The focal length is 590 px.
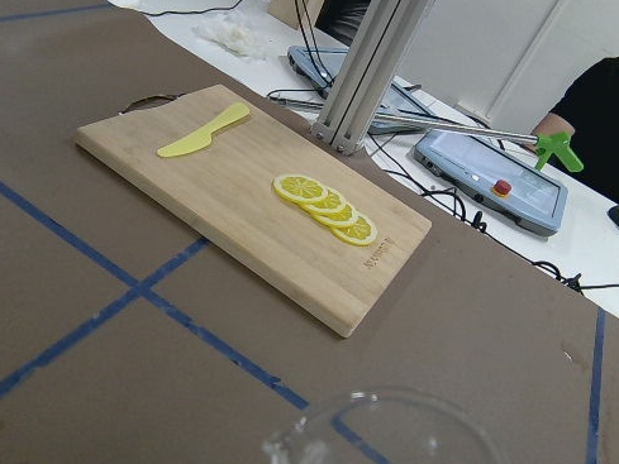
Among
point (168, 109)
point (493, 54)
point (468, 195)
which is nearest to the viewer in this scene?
point (168, 109)

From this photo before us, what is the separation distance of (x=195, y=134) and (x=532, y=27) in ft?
6.955

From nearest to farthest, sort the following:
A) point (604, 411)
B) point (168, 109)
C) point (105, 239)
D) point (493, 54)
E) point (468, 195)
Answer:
1. point (105, 239)
2. point (604, 411)
3. point (168, 109)
4. point (468, 195)
5. point (493, 54)

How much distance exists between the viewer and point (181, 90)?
2.444ft

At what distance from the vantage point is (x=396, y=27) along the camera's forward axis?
2.179ft

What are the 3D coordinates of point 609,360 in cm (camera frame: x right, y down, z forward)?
(33.4, 14.4, 64.6)

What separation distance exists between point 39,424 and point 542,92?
2465mm

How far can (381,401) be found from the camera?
467 mm

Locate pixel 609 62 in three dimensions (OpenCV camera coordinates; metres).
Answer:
(0.814, -0.460, 1.539)

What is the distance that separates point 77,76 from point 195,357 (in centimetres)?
40.2

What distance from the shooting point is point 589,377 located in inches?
24.05

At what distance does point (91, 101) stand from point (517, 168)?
84.4 cm

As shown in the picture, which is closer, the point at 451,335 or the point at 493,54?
the point at 451,335

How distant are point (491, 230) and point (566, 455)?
0.519 m

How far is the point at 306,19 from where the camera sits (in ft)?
4.595

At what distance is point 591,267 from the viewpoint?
102.8 centimetres

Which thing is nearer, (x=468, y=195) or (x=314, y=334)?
(x=314, y=334)

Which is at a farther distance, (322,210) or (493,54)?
(493,54)

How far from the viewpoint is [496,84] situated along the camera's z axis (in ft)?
8.170

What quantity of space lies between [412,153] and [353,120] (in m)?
0.389

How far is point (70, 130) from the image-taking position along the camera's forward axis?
59.9 centimetres

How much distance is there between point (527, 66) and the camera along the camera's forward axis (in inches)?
94.72

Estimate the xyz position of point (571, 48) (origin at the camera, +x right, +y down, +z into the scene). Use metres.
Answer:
(1.065, -0.746, 2.310)
